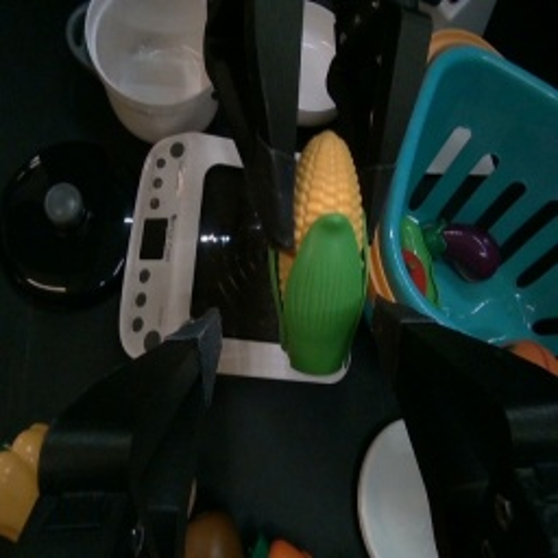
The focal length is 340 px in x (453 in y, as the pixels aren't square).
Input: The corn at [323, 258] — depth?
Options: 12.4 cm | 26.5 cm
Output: 12.4 cm
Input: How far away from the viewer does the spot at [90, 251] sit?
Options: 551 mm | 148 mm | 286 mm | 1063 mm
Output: 286 mm
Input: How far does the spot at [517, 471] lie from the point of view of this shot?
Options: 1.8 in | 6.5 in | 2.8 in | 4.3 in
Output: 2.8 in
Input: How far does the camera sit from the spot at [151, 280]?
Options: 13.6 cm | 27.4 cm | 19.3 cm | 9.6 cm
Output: 27.4 cm
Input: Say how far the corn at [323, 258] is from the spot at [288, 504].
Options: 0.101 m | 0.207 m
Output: 0.207 m
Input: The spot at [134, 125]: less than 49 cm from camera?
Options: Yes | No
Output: Yes
